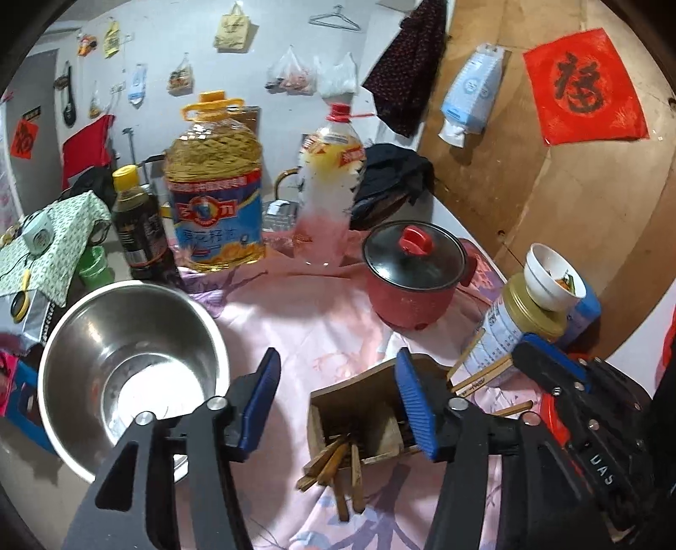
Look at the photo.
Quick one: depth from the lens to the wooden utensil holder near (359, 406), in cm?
Approx. 21.3 centimeters
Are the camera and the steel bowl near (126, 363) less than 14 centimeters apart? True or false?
False
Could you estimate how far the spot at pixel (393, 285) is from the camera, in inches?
Approx. 14.1 inches
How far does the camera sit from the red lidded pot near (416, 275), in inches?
Approx. 14.2 inches
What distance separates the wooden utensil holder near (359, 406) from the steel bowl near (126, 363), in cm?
Approx. 34.7 centimeters
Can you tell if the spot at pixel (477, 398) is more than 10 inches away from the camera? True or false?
True
